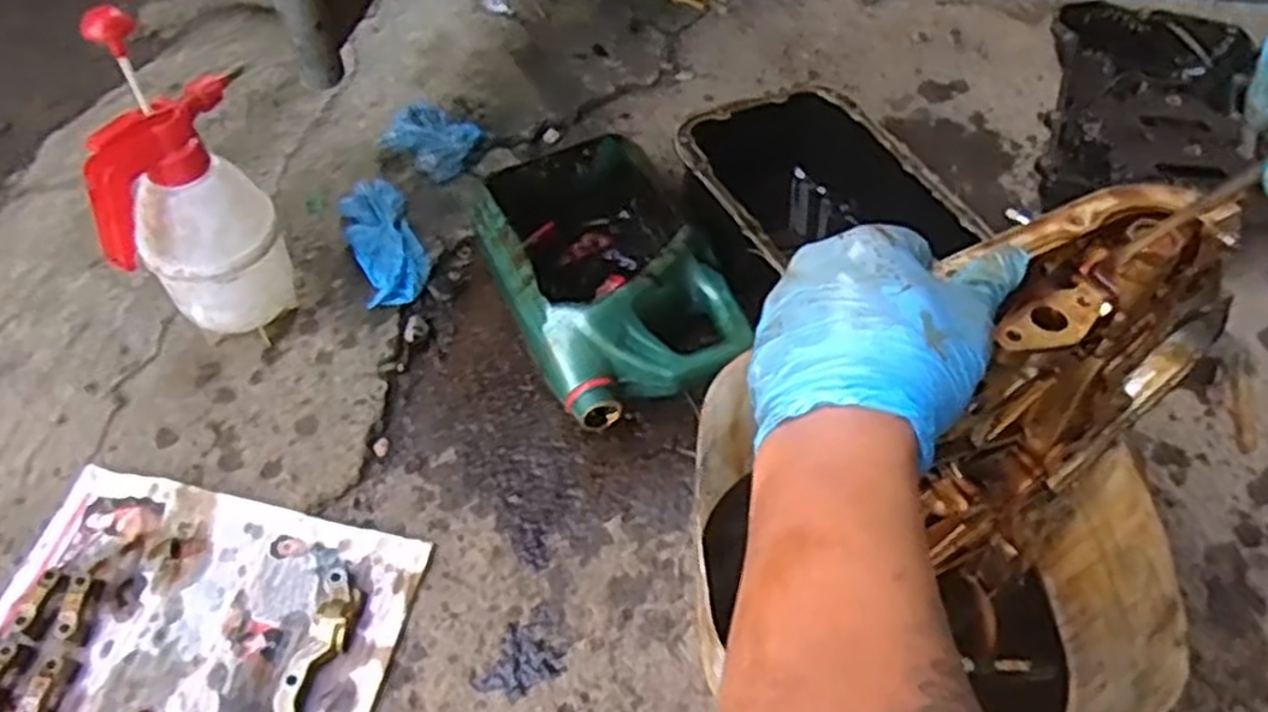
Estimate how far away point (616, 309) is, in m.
0.809
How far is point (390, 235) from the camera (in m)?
0.951
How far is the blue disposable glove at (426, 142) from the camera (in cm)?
104.3
